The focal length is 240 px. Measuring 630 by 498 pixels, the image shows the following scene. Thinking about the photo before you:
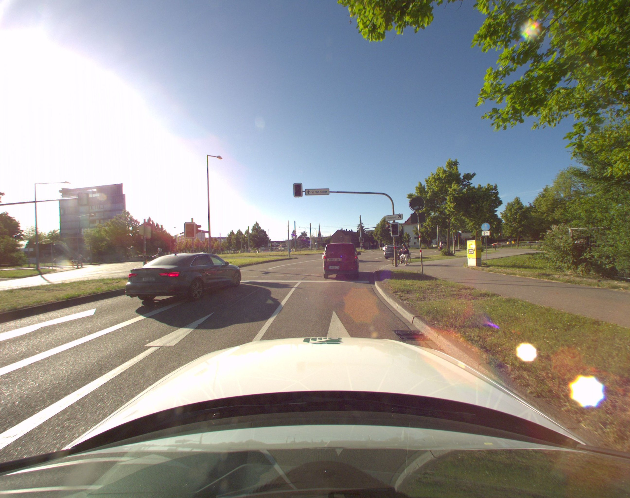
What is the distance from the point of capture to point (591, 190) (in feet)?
26.9

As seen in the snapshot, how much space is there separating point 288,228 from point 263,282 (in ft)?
68.9

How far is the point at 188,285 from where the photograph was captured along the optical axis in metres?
6.73

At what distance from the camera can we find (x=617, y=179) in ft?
24.9

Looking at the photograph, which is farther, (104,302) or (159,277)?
(104,302)

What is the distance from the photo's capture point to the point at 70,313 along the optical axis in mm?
5693

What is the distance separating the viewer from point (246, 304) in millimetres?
6540

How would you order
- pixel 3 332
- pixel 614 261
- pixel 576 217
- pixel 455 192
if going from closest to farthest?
1. pixel 3 332
2. pixel 614 261
3. pixel 576 217
4. pixel 455 192

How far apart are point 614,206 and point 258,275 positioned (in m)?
14.6

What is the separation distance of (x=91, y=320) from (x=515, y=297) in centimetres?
976

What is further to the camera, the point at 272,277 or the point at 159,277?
the point at 272,277

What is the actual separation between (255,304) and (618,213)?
11.9 metres

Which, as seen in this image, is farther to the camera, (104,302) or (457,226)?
(457,226)

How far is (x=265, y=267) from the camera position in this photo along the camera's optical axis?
59.7 ft

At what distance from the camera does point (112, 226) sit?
6062 centimetres

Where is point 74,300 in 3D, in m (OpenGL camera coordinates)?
(-7.05, -1.51, -6.80)

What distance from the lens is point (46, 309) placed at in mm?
6070

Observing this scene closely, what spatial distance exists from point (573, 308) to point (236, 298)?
26.3ft

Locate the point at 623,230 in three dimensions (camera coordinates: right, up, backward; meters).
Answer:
(9.78, 0.56, -7.59)

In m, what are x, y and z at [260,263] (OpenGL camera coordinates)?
(-5.81, -1.52, -23.28)

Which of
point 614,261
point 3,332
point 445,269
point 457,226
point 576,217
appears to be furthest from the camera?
point 457,226

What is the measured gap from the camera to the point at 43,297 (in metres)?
7.07

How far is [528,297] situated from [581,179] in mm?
6566
